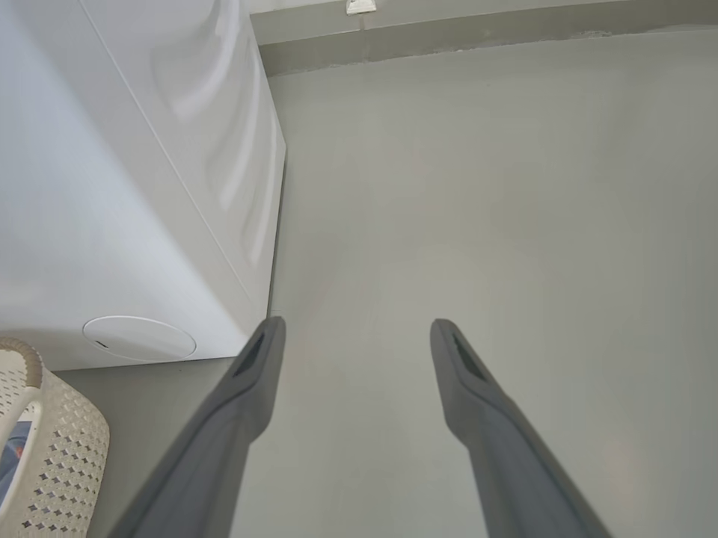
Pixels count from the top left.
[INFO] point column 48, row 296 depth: 0.29 m
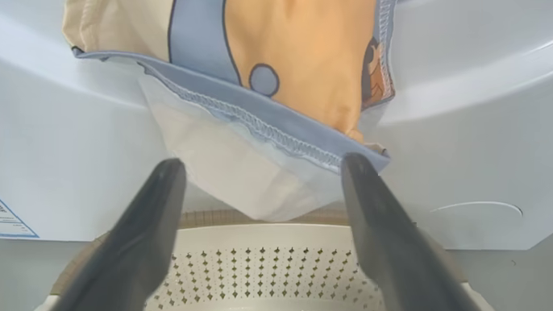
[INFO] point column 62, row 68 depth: 0.22 m
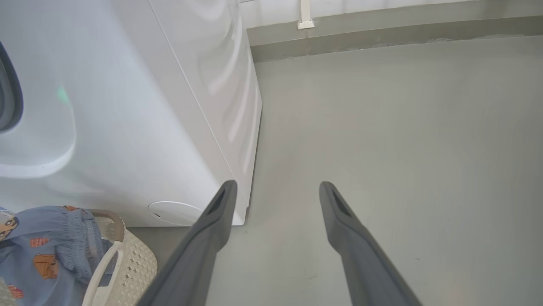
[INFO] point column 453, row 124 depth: 0.48 m
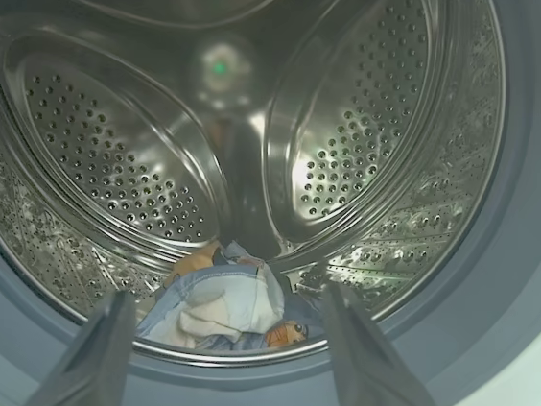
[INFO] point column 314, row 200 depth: 0.58 m
